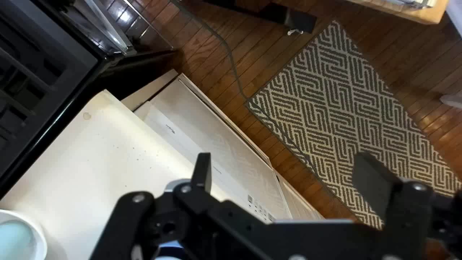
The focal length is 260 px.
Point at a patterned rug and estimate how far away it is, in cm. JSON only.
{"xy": [326, 105], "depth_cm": 138.4}
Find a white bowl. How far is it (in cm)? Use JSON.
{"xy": [8, 215], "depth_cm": 44.7}
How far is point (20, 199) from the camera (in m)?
0.474
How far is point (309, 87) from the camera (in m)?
1.352
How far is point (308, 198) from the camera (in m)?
1.579
